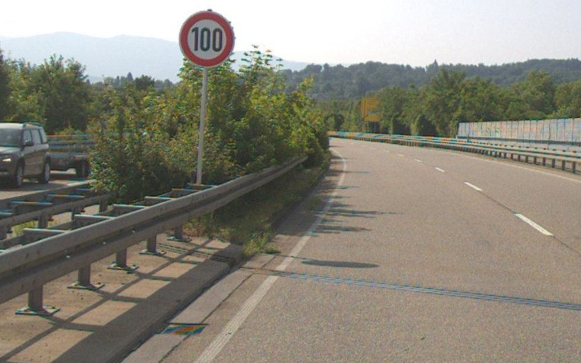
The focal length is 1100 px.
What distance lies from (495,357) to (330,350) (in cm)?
120

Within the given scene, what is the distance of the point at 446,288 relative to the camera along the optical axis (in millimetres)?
11146

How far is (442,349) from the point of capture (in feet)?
26.2

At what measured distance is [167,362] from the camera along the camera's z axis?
7.75 metres

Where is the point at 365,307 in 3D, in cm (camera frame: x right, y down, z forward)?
(67, 107, 989)

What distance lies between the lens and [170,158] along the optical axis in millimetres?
15977

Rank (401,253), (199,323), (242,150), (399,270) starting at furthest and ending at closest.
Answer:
(242,150) → (401,253) → (399,270) → (199,323)

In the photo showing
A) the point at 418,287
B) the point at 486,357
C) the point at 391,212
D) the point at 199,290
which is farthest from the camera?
the point at 391,212

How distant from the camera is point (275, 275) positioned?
40.3 feet

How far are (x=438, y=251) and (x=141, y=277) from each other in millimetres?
4886

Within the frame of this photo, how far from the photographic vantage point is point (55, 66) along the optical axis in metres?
77.2

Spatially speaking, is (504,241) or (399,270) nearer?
(399,270)

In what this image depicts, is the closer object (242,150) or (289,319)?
(289,319)

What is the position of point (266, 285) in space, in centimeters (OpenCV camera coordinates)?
(-23, 100, 1126)

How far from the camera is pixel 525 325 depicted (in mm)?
8885

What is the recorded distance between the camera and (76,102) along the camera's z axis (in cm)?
7566

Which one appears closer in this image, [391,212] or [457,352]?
[457,352]

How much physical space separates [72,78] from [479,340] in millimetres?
69861

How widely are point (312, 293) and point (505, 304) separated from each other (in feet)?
6.19

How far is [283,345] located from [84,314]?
1.72 m

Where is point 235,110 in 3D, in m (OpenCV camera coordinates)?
(-0.93, -1.16, 19.06)

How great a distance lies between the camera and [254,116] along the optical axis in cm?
2057

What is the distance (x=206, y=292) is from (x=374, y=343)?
2.89 m
